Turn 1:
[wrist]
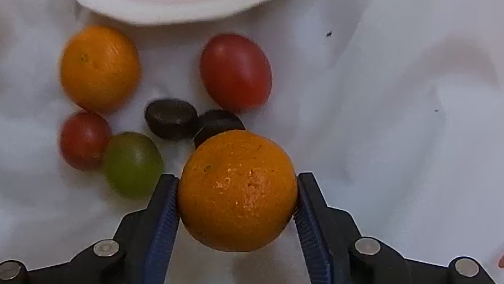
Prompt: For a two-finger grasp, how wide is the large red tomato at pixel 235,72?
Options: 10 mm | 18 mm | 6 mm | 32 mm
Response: 32 mm

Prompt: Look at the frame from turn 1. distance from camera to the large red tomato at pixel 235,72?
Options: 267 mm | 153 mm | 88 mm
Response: 153 mm

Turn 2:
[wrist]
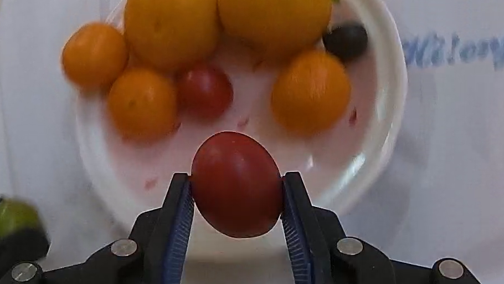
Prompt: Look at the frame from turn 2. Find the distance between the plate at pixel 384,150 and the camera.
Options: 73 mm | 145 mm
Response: 145 mm

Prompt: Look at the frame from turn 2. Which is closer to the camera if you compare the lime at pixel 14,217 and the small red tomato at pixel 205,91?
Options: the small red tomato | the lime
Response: the lime

